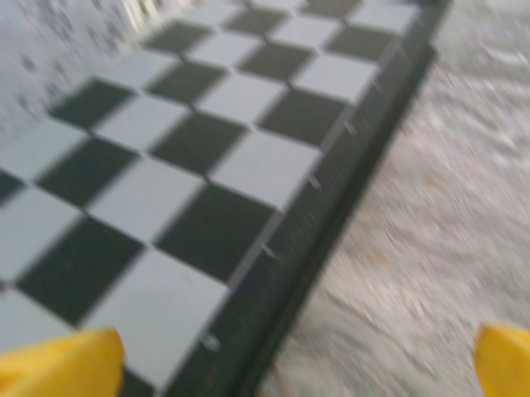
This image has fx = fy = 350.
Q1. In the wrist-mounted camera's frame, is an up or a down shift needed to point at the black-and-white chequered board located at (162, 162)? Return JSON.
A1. {"value": "up"}

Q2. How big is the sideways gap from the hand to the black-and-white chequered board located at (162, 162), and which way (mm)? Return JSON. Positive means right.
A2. {"right_mm": -66}

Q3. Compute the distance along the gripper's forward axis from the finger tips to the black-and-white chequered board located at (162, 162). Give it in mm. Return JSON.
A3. {"value_mm": 97}

